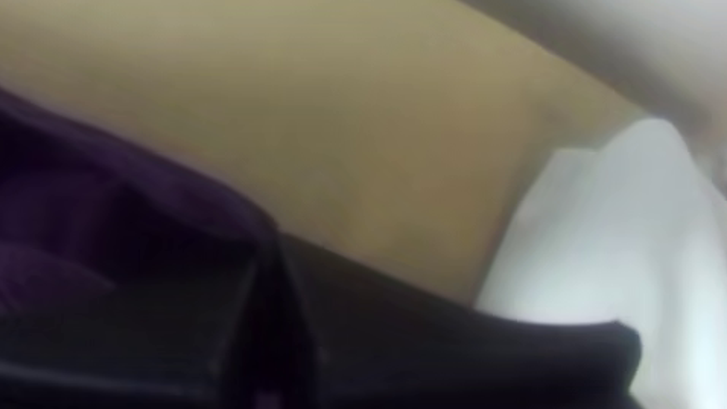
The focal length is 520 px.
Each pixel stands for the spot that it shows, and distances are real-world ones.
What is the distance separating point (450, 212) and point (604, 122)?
0.119m

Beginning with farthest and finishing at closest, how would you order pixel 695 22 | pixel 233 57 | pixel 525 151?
pixel 695 22 → pixel 525 151 → pixel 233 57

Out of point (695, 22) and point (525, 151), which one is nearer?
point (525, 151)

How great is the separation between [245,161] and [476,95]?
11.6 centimetres

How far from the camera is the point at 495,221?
231mm

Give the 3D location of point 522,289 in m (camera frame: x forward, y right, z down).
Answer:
(0.197, 0.062, 0.035)

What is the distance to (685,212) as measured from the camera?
0.614 feet

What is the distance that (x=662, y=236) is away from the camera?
0.184 m

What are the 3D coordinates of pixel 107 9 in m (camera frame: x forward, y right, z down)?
(0.194, -0.110, -0.082)

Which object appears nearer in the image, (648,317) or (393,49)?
(648,317)

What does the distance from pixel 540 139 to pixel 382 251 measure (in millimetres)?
105

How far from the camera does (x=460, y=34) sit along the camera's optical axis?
0.252 metres

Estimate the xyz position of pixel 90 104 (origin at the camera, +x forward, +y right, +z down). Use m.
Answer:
(0.184, -0.108, -0.038)

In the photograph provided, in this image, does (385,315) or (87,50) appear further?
(87,50)

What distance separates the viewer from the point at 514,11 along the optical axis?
49.4 cm

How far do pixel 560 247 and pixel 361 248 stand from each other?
0.079 m

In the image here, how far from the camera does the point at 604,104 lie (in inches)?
10.87

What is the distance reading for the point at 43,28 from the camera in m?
0.183

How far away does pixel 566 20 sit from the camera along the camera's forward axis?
19.02 inches

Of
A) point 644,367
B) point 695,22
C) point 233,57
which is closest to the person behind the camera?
point 644,367

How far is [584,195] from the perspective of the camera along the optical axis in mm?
201

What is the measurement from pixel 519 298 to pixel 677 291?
6.8cm

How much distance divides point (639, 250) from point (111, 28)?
23.4 centimetres
